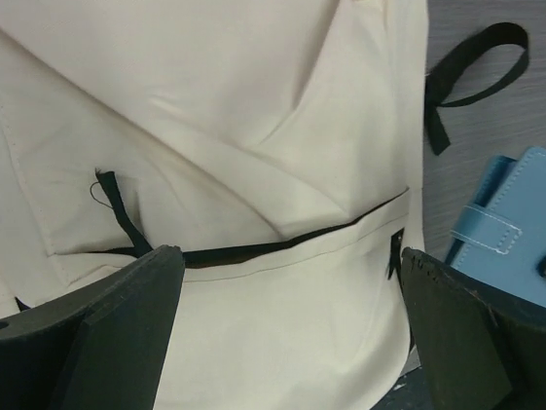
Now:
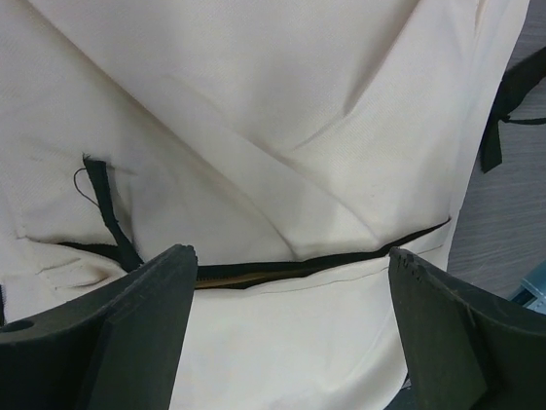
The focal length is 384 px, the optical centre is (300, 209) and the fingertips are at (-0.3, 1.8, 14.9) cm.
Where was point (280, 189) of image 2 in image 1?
[256, 179]
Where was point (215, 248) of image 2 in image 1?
[212, 236]
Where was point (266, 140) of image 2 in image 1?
[236, 139]
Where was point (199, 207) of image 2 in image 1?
[193, 203]
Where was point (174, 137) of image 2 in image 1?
[164, 146]
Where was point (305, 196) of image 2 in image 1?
[278, 183]
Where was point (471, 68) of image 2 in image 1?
[390, 63]
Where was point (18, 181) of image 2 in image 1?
[45, 204]
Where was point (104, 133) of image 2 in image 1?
[109, 150]
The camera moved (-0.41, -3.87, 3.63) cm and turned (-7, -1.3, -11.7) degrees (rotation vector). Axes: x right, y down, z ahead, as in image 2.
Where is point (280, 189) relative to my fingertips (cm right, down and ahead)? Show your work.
In image 1: (256, 179)
Lens distortion: small
Corrected for the turn = (256, 179) rotated by (7, 1.3, 11.7) degrees = (276, 124)
Parallax in y = 124 - 189 = -65 px
Pixels from centre = 124 - 209 = -85 px
Depth = (focal length * move down - pixels from centre * move ahead) / parallax = (384 * (-3.87) - (-85) * 3.63) / (-65) = (-1486.08 - (-308.55)) / (-65) = -1177.53 / (-65) = 18.1 cm
Right of the camera = (x - centre x) * depth / focal length = (280 - 300) * 18.1 / 384 = -0.9 cm
Down from the camera = (y - centre y) * depth / focal length = (189 - 209) * 18.1 / 384 = -0.9 cm
From the fingertips = (right, down, depth) - fingertips = (-0.9, -0.9, 18.1) - (-0.3, 1.8, 14.9) = (-0.6, -2.7, 3.2) cm
Between the fingers? no
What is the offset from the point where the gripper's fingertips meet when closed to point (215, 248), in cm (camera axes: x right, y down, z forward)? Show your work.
In image 1: (212, 236)
Lens distortion: small
Corrected for the turn = (212, 236) rotated by (7, 1.3, 11.7) degrees = (222, 172)
Parallax in y = 172 - 248 = -76 px
Pixels from centre = 172 - 209 = -37 px
Depth = (focal length * move down - pixels from centre * move ahead) / parallax = (384 * (-3.87) - (-37) * 3.63) / (-76) = (-1486.08 - (-134.31)) / (-76) = -1351.77 / (-76) = 17.8 cm
Right of the camera = (x - centre x) * depth / focal length = (215 - 300) * 17.8 / 384 = -3.9 cm
Down from the camera = (y - centre y) * depth / focal length = (248 - 209) * 17.8 / 384 = 1.8 cm
From the fingertips = (right, down, depth) - fingertips = (-3.9, 1.8, 17.8) - (-0.3, 1.8, 14.9) = (-3.6, 0.0, 2.9) cm
Between the fingers? no
